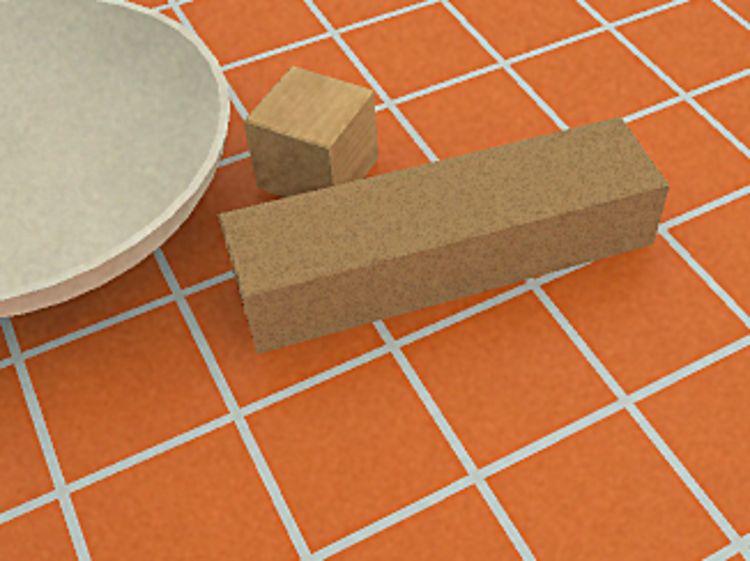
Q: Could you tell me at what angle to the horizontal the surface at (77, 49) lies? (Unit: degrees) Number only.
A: 50
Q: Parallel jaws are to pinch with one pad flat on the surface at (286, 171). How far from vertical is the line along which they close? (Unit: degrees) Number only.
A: 90
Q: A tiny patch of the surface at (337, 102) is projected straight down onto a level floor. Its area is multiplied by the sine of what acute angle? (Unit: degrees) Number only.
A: 90
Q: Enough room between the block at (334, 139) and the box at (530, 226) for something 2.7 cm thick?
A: no
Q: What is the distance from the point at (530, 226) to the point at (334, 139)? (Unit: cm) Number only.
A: 7.0
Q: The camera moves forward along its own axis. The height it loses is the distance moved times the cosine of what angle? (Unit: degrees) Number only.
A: 40
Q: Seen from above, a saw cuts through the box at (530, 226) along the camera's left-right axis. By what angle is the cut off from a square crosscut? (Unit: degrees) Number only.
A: 77
